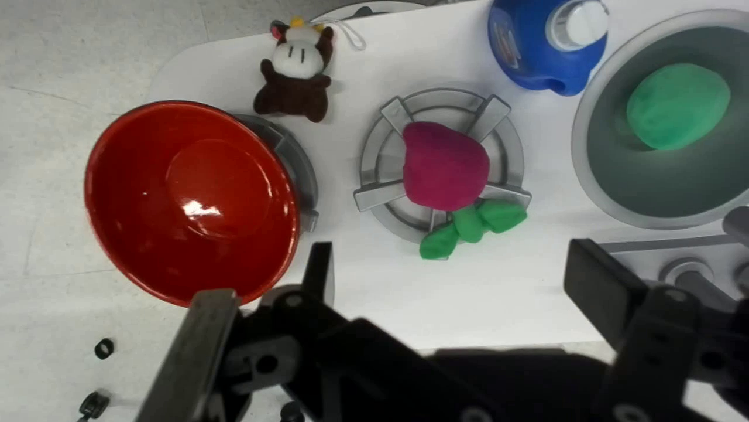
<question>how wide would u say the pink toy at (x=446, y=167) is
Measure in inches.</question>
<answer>2.4 inches</answer>
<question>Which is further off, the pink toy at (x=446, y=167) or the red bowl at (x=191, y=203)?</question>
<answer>the red bowl</answer>
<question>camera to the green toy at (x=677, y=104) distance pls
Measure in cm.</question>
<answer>30.6 centimetres</answer>
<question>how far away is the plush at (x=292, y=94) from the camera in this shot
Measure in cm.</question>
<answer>34.2 centimetres</answer>
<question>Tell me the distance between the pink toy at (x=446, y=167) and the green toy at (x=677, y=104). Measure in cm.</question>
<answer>17.1 centimetres</answer>
